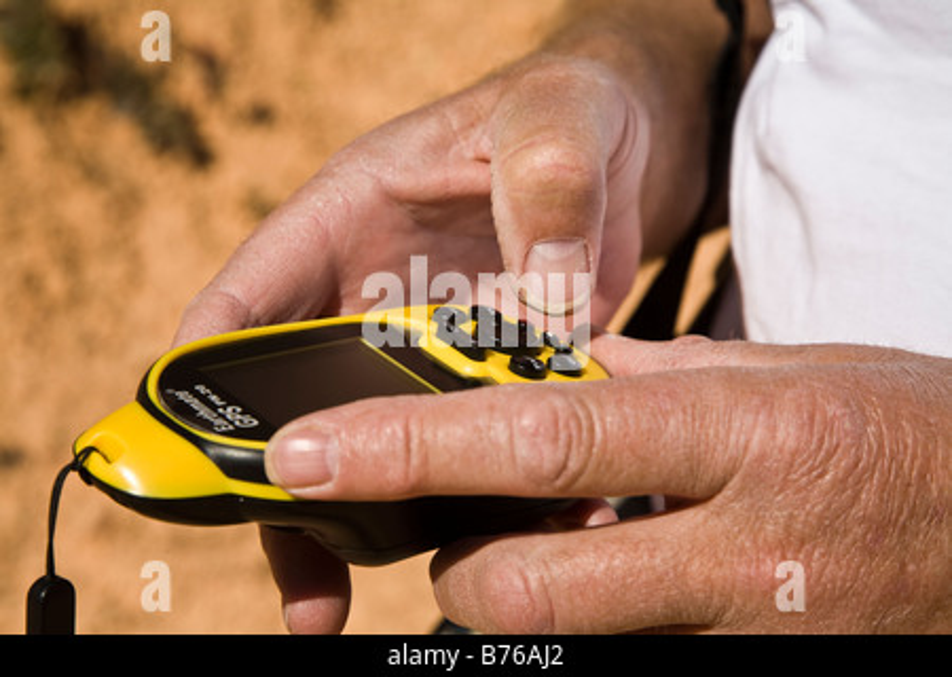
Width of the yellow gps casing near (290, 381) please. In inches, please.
2.1 in.
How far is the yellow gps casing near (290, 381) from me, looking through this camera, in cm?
34.2 cm.
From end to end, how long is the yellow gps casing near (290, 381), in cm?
11.9 cm.
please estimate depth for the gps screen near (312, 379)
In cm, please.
34.4 cm.
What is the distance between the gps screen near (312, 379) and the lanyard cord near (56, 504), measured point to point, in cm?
6.4 cm.
